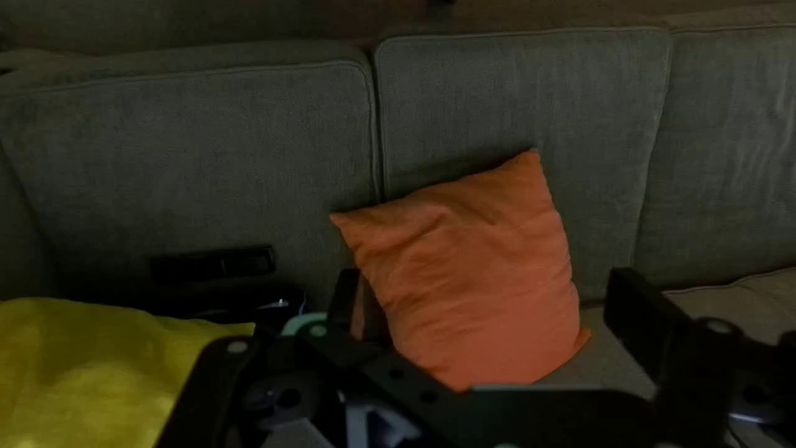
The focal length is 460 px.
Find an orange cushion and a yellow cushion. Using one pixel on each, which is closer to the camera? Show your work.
Orange cushion: at (460, 247), depth ≈ 78.8 cm
Yellow cushion: at (97, 359), depth ≈ 56.5 cm
Comparison: 56.5 < 78.8
Answer: yellow cushion
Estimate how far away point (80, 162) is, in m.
0.69
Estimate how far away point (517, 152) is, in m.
0.86
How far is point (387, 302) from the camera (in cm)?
81.9
